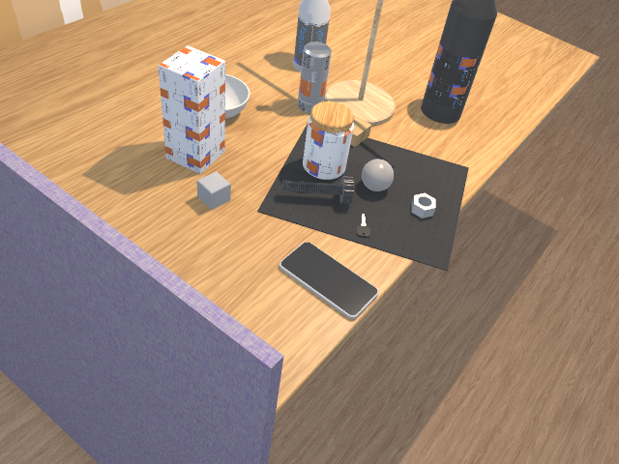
Input: What's the spatial distance between the jar at (328,140) and the phone at (329,279)?
Output: roughly 24.4 centimetres
Input: How far away does the nut at (427,206) sit from the point where this was shot?
Output: roughly 103.9 centimetres
Input: Give me the direct distance from the point at (74,280) to the point at (202,112).
Output: roughly 32.1 centimetres
